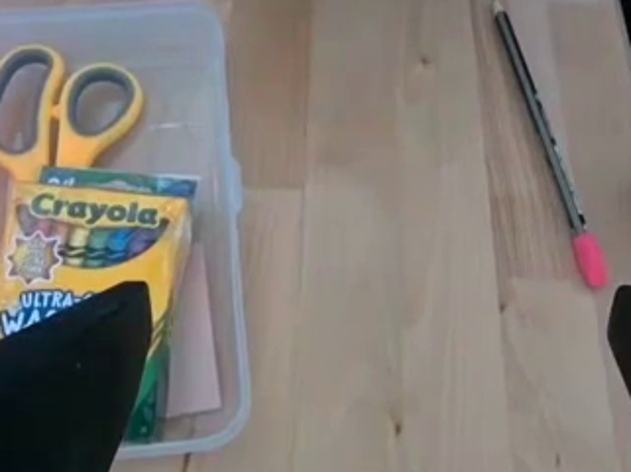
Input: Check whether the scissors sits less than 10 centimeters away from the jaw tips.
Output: no
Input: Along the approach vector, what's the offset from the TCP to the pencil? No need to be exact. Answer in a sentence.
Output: The fingertips would come level with the pencil after a forward move of 18 centimeters.
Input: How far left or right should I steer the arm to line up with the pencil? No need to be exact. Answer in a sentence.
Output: The sideways correction needed to align the end effector with the pencil is 12 centimeters right.
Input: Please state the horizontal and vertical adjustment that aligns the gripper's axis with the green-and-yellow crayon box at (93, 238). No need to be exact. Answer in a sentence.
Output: Aligning the claw with the green-and-yellow crayon box at (93, 238) in the tool frame takes 10 centimeters left and 4 centimeters down.
